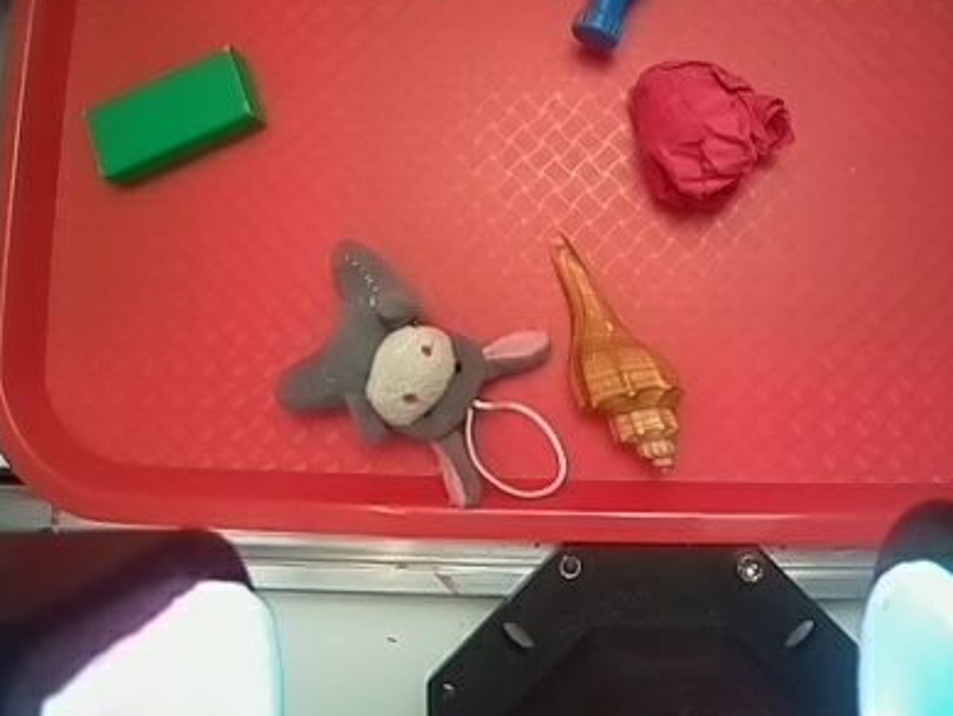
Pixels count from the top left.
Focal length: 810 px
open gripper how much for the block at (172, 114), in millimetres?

Best guess: 32 millimetres.

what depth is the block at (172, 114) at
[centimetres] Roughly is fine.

Around 30 centimetres.

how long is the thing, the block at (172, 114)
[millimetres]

It's about 67 millimetres long.

